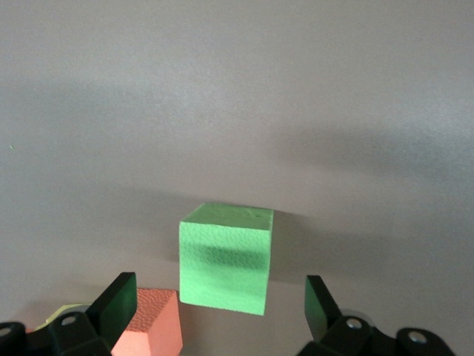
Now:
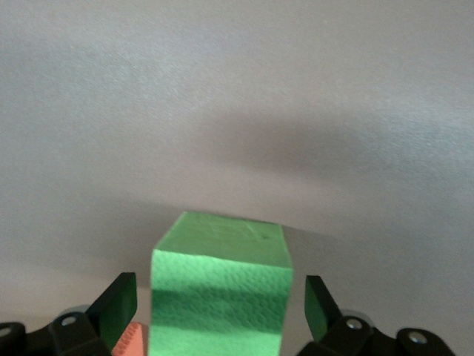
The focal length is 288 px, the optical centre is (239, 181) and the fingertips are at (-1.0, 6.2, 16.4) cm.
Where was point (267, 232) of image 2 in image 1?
[261, 213]
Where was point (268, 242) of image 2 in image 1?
[259, 218]
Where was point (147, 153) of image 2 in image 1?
[175, 162]
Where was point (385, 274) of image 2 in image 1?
[355, 246]
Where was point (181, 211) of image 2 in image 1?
[200, 202]
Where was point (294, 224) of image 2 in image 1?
[283, 209]
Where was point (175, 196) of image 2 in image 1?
[196, 192]
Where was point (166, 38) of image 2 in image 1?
[184, 83]
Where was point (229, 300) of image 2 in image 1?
[229, 254]
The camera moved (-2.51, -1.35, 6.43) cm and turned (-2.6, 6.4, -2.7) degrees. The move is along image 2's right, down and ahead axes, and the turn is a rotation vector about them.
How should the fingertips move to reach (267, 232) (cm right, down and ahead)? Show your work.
Match in image 1: (261, 213)
Lens distortion: small
Corrected for the turn = (261, 213) rotated by (2.6, -6.4, 2.7) degrees = (228, 200)
Disparity in x = 228 - 267 = -39 px
Pixels from centre = 228 - 239 = -11 px
Depth = (focal length × move right - pixels from centre × move ahead) / disparity = (288 × (-2.51) - (-11) × 6.43) / (-39) = (-722.88 - (-70.73)) / (-39) = -652.15 / (-39) = 16.7 cm
Right of the camera = (x - centre x) × depth / focal length = (267 - 239) × 16.7 / 288 = 1.6 cm
Down from the camera = (y - centre y) × depth / focal length = (232 - 181) × 16.7 / 288 = 3.0 cm
Offset = (right, down, depth) - fingertips = (1.6, 3.0, 16.7) - (-1.0, 6.2, 16.4) = (2.6, -3.2, 0.3) cm
Would closing now pinch that exact spot? no
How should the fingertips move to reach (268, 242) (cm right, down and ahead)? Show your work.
Match in image 1: (259, 218)
Lens distortion: small
Corrected for the turn = (259, 218) rotated by (2.6, -6.4, 2.7) degrees = (225, 205)
Disparity in x = 225 - 268 = -43 px
Pixels from centre = 225 - 239 = -14 px
Depth = (focal length × move right - pixels from centre × move ahead) / disparity = (288 × (-2.51) - (-14) × 6.43) / (-43) = (-722.88 - (-90.02)) / (-43) = -632.86 / (-43) = 14.7 cm
Right of the camera = (x - centre x) × depth / focal length = (268 - 239) × 14.7 / 288 = 1.5 cm
Down from the camera = (y - centre y) × depth / focal length = (242 - 181) × 14.7 / 288 = 3.1 cm
Offset = (right, down, depth) - fingertips = (1.5, 3.1, 14.7) - (-1.0, 6.2, 16.4) = (2.5, -3.1, -1.7) cm
Would closing now pinch that exact spot? no
